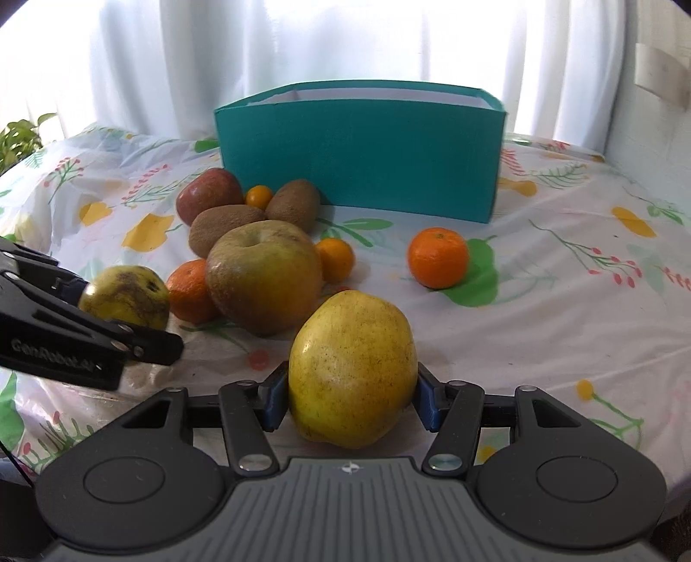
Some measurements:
[request] If the image is read out row by row starting from the top, is the kiwi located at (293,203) reached before the yellow pear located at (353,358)?
a: yes
b: no
[reply] a
[request] Would an on-camera flash light the kiwi less strongly than the yellow pear?
a: yes
b: no
[reply] a
[request] If the kiwi and the yellow pear swapped places, would the kiwi end up closer to the camera than it is now?
a: yes
b: no
[reply] a
